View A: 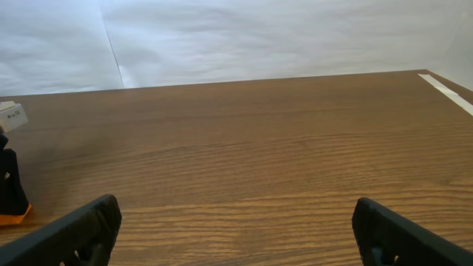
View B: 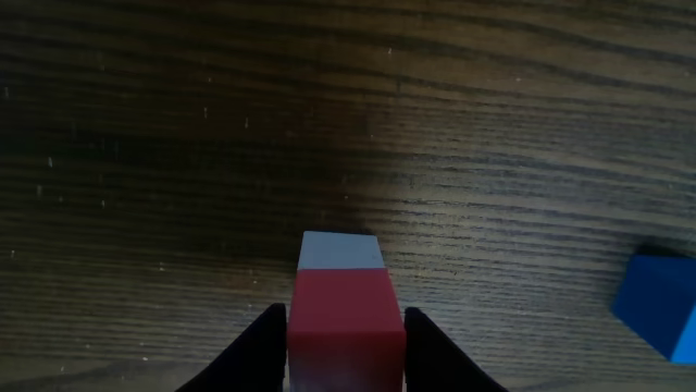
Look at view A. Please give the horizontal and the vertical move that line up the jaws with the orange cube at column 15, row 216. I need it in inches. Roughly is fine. left 10; down 6
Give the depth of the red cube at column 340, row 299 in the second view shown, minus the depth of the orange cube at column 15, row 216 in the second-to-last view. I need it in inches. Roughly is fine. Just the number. -8
